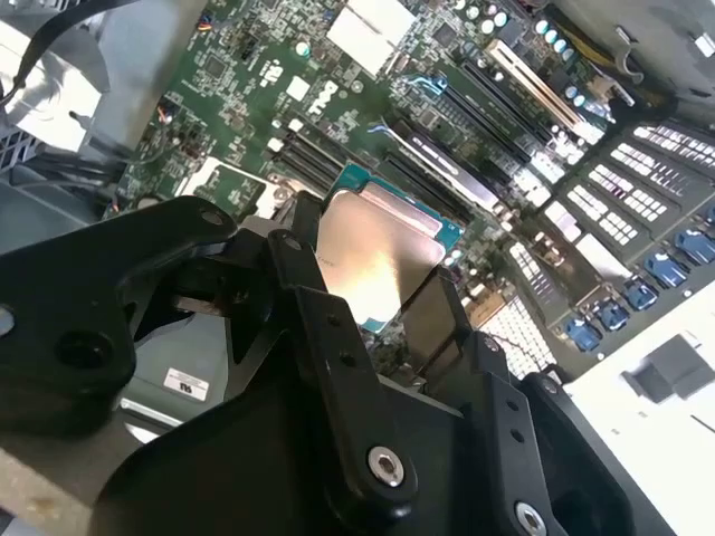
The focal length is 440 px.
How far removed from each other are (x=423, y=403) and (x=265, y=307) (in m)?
0.04

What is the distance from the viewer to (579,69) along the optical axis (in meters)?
0.31

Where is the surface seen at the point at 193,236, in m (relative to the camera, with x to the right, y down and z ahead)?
(-0.035, -0.007, 0.094)

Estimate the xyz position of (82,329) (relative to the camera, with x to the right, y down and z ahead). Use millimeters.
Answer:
(-40, 9, 63)

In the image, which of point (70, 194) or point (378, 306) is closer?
point (378, 306)

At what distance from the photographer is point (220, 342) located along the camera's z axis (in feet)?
1.17

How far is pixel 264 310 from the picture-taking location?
100mm

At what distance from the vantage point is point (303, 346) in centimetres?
8.0

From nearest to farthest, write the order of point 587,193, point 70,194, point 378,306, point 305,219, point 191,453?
point 191,453 < point 305,219 < point 378,306 < point 587,193 < point 70,194

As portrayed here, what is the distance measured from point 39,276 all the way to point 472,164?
0.32 metres

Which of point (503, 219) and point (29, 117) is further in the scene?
point (503, 219)

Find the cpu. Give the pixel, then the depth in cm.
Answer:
(375, 251), 14.3 cm

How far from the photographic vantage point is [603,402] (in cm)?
52.8

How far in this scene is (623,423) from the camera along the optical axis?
1.806 feet

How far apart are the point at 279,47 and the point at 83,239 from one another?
0.26 metres

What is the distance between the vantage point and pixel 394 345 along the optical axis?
43.8 cm

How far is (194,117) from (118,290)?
0.28 metres

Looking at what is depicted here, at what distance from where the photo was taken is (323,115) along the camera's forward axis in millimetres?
322
